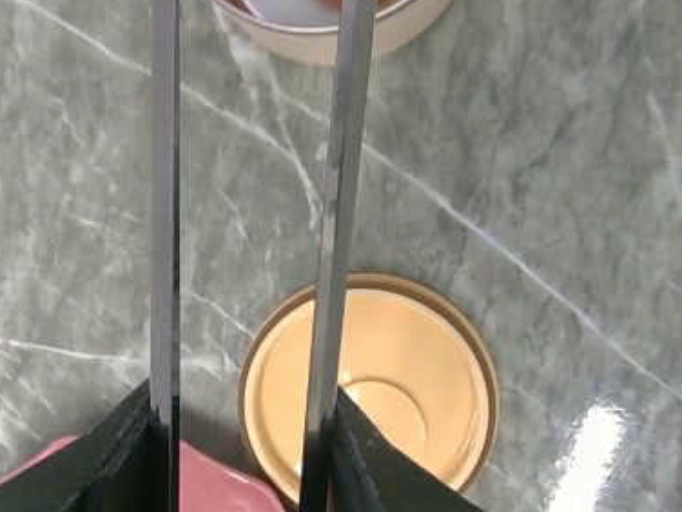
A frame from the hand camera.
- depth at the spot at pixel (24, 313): 33.6 centimetres
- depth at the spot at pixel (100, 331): 33.2 centimetres
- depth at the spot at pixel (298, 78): 31.8 centimetres
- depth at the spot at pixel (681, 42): 30.1 centimetres
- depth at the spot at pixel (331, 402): 10.8 centimetres
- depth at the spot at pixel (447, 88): 31.1 centimetres
